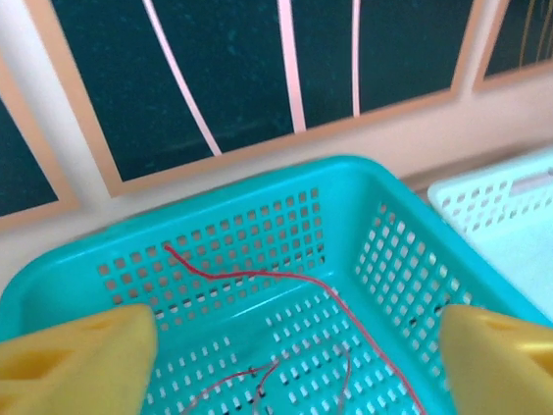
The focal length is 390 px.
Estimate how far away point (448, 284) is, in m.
0.244
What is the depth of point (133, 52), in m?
0.232
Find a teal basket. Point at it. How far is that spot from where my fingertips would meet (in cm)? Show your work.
Where the fingertips would meet: pixel (297, 323), depth ≈ 9.4 cm
Teal basket: pixel (335, 219), depth ≈ 31.8 cm
Forward = object depth - fingertip depth = 31.8 - 9.4 = 22.4 cm
Right of the fingertips ≈ 3.5 cm
Down from the fingertips ≈ -0.4 cm
Distance = √(forward² + right² + down²) = √(22.4² + 3.5² + (-0.4)²) = 22.7 cm
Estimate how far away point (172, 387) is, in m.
0.277
